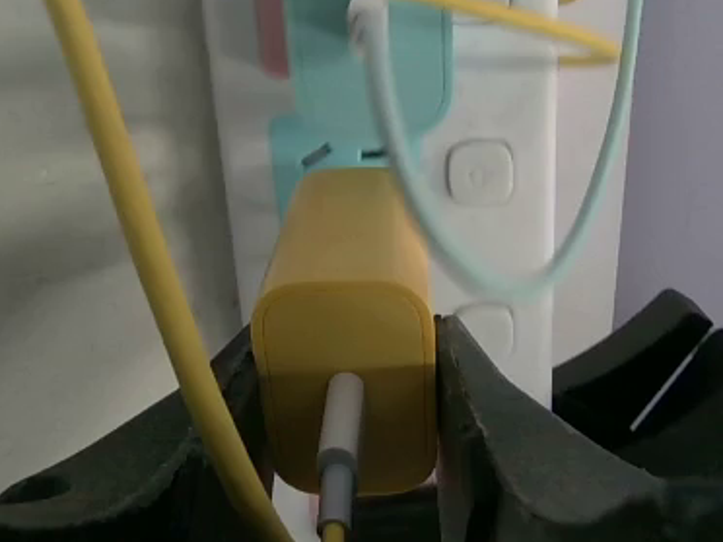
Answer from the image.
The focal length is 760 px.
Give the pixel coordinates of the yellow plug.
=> <344, 313>
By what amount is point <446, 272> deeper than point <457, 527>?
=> around 2.7 inches
